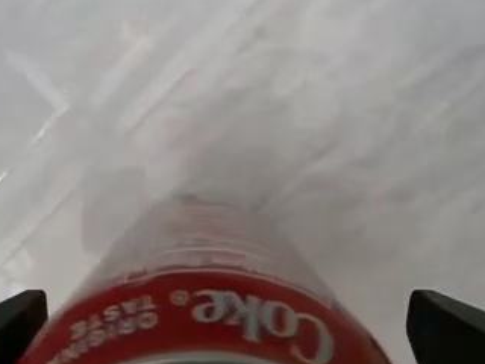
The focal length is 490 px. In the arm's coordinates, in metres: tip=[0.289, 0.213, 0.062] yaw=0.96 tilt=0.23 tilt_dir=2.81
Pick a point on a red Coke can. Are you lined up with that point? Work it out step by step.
Red Coke can: pixel (203, 325)
Where the gripper would land: (222, 310)
Error right in the image ~ -0.003 m
Error up in the image ~ 0.011 m, ignoring height (the point only appears below the landing spot because of the viewpoint)
Image right, in the arm's axes = (cos(yaw), sin(yaw)) = (cos(0.96), sin(0.96)) = (0.574, 0.819)
Image up, in the arm's axes = (-sin(yaw), cos(yaw)) = (-0.819, 0.574)
Move = error right * image right + error up * image up = -0.003 * (0.574, 0.819) + 0.011 * (-0.819, 0.574) = (-0.011, 0.004) m
Goal = tip + move = (0.289, 0.213) + (-0.011, 0.004) = (0.278, 0.217) m
Distance to move = sqrt((-0.011)**2 + 0.004**2) = 0.012 m
Lined up (within 0.02 m)? 0.012 < 0.02, so yes
